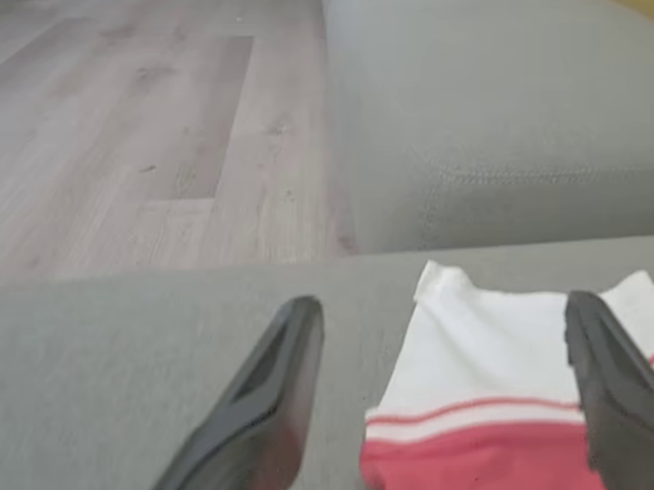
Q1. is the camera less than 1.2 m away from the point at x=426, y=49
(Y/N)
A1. Y

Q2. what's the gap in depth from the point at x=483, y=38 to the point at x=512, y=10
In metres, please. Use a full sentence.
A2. The point at x=512, y=10 is more remote from the camera than the point at x=483, y=38 by 0.13 m.

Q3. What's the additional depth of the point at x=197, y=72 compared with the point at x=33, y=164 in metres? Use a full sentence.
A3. The difference in camera distance, the point at x=197, y=72 minus the point at x=33, y=164, is 0.51 m.

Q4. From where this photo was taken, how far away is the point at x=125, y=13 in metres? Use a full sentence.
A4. The range from the camera to the point at x=125, y=13 is 2.59 m.

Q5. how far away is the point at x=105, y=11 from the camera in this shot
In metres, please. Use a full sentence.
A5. Looking through the camera, the point at x=105, y=11 is about 2.59 m away.

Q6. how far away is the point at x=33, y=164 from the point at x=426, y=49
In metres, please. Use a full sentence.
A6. The estimated distance from the point at x=33, y=164 to the point at x=426, y=49 is 0.94 m.

